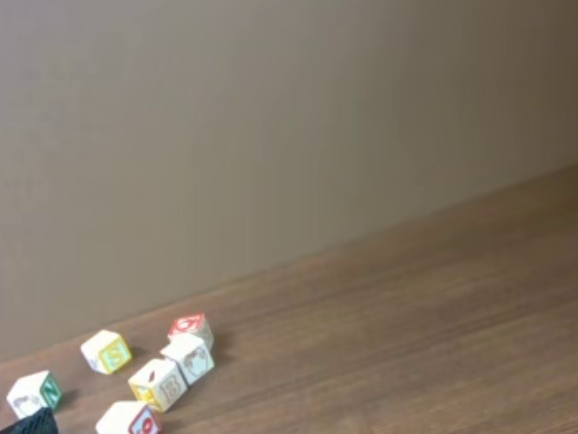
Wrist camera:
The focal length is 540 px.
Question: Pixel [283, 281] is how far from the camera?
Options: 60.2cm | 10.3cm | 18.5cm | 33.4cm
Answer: 60.2cm

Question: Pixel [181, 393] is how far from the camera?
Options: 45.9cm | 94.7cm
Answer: 45.9cm

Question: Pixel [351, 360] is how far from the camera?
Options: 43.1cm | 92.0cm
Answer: 43.1cm

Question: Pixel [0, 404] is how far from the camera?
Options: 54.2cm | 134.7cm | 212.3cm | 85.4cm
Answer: 54.2cm

